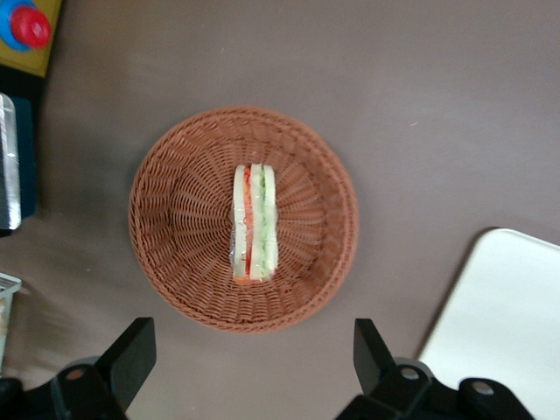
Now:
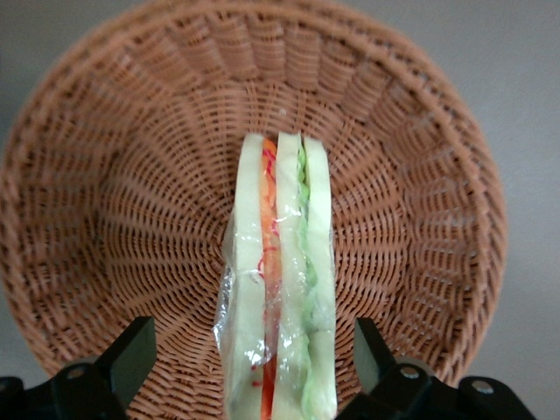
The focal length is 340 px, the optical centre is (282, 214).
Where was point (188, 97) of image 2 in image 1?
[209, 150]
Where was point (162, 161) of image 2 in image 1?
[199, 181]
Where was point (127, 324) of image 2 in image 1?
[187, 266]
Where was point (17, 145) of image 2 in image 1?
[139, 181]
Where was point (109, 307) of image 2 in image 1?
[178, 257]
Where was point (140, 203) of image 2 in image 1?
[190, 203]
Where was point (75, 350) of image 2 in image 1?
[165, 276]
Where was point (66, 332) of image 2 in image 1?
[160, 267]
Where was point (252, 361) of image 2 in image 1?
[242, 253]
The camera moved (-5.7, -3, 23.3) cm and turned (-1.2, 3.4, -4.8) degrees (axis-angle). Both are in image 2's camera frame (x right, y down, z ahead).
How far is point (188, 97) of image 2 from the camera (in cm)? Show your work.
Same point in image 1: (209, 150)
Lens distortion: small
With the camera's turn undone = (209, 150) rotated by (1.2, -3.4, 4.8) degrees = (193, 135)
Disparity in y = 135 - 97 = 38 px
Pixels from centre = 135 - 214 = -79 px
Depth = (focal length * move down - pixels from centre * move ahead) / disparity = (340 * (-3) - (-79) * 23.3) / 38 = (-1020 - (-1840.7)) / 38 = 820.7 / 38 = 21.6 cm
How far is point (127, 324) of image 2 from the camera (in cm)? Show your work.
Same point in image 1: (187, 266)
Lens distortion: small
With the camera's turn undone = (187, 266) rotated by (1.2, -3.4, 4.8) degrees = (161, 251)
Disparity in y = 251 - 324 = -73 px
Pixels from centre = 251 - 214 = 37 px
Depth = (focal length * move down - pixels from centre * move ahead) / disparity = (340 * (-3) - 37 * 23.3) / (-73) = (-1020 - 862.1) / (-73) = -1882.1 / (-73) = 25.8 cm
